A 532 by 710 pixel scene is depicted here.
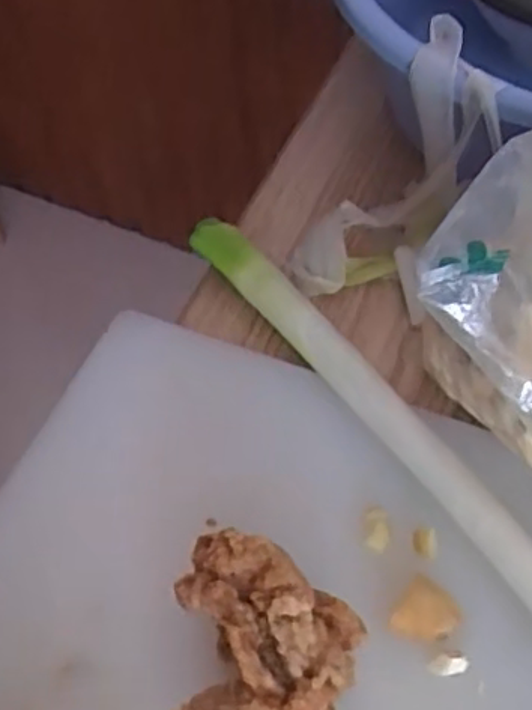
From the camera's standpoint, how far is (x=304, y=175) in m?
0.61

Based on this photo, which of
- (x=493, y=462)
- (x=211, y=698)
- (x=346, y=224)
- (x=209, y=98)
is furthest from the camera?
(x=209, y=98)

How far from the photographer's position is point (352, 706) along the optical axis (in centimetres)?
38.1

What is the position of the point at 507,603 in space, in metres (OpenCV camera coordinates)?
(0.113, 0.116, 0.394)

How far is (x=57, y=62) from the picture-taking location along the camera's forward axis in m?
1.36

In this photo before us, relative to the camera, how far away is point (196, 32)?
1272 mm

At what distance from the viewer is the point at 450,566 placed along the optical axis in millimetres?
408

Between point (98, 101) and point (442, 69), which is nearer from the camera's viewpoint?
point (442, 69)

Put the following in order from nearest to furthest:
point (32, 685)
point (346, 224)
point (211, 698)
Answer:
point (211, 698), point (32, 685), point (346, 224)

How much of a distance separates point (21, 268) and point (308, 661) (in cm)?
129.8

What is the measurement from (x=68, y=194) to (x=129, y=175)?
141 millimetres

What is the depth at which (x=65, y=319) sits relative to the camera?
150.6 centimetres

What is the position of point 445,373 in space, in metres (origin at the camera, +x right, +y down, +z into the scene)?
(0.095, 0.010, 0.447)

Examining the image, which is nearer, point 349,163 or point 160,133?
point 349,163

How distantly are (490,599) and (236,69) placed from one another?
1098 millimetres

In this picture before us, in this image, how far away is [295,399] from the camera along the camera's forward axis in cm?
46.7

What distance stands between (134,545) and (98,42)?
106.8 centimetres

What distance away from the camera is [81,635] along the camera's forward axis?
0.41 m

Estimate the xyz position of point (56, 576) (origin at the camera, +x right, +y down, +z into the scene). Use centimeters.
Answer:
(-10.1, 10.8, 42.7)

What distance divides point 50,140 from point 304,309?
1148 millimetres

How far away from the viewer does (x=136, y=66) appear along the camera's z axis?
53.28 inches

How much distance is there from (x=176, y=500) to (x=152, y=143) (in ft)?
3.73
